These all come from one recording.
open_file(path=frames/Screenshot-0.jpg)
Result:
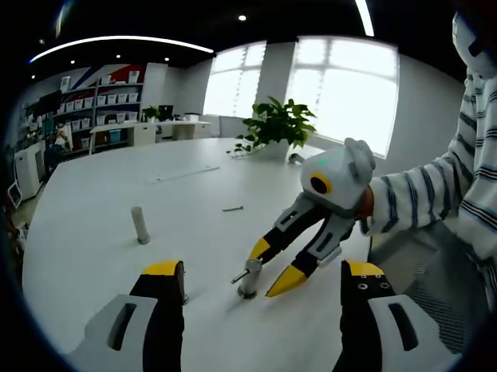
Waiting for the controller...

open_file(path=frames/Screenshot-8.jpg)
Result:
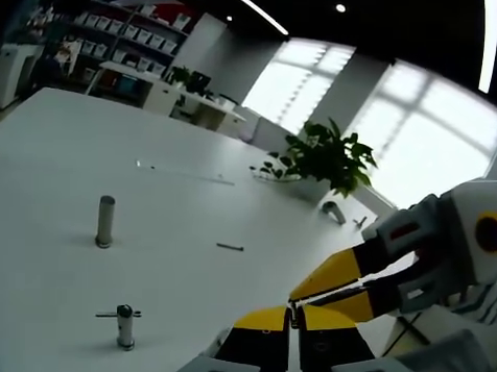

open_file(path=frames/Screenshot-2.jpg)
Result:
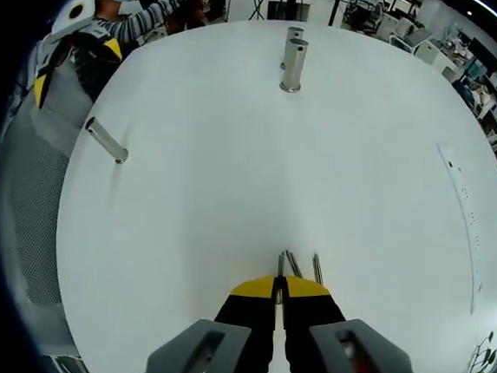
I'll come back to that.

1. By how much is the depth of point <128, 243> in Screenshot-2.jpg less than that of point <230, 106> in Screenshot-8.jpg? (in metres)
3.69m
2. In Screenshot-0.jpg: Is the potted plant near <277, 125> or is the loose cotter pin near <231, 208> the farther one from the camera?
The potted plant
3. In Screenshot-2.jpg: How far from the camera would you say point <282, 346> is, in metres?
0.09m
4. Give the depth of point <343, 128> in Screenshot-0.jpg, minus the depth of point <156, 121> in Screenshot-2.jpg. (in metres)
1.91m
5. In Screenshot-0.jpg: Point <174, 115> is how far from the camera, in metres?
3.32m
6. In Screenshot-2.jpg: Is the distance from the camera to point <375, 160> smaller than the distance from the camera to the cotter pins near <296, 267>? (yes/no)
No
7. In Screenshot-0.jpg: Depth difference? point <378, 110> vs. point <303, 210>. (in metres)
1.46m
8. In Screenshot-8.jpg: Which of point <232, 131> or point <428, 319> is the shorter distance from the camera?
Point <428, 319>
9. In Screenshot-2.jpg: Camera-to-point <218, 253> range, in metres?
0.13m
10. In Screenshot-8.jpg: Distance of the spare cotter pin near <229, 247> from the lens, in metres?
0.38m
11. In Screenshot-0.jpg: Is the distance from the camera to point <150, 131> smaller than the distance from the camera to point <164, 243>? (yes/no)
No
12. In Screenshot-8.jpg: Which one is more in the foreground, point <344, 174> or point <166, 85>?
Point <344, 174>
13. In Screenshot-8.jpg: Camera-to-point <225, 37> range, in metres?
4.75m
